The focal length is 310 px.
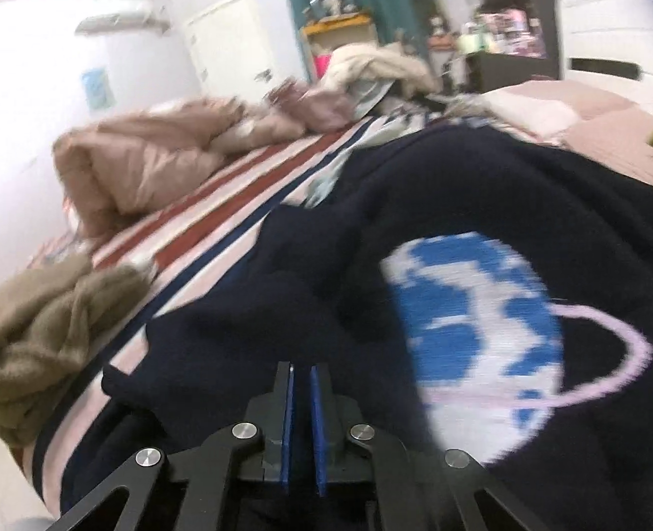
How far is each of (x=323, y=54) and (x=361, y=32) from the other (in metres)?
0.424

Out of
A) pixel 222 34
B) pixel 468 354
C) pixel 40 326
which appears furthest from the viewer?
pixel 222 34

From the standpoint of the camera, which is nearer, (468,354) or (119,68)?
(468,354)

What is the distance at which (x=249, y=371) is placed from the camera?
0.157 m

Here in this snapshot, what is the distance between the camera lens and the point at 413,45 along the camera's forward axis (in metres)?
2.104

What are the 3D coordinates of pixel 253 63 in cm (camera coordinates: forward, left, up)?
(272.1, 71.4, 218.6)

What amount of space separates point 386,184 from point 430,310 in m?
0.090

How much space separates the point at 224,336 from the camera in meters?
0.174

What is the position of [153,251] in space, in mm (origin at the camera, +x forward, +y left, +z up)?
(425, 268, 26)

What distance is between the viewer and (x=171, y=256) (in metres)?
0.393

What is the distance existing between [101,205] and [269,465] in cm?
70.0

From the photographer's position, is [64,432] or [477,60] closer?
[64,432]

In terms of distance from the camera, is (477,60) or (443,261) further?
(477,60)

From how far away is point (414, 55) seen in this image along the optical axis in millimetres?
2153

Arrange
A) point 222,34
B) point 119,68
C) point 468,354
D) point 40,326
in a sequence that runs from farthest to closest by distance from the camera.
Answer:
1. point 222,34
2. point 119,68
3. point 40,326
4. point 468,354

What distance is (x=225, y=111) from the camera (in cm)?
88.8

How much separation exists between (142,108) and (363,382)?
3226 mm

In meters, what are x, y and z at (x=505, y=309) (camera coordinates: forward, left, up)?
(0.150, -0.101, -0.022)

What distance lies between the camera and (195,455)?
66 mm

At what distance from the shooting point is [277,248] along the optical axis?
8.43 inches

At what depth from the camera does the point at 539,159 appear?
0.175 meters

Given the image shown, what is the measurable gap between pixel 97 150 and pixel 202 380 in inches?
23.29

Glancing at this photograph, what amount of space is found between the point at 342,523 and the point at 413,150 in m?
0.229
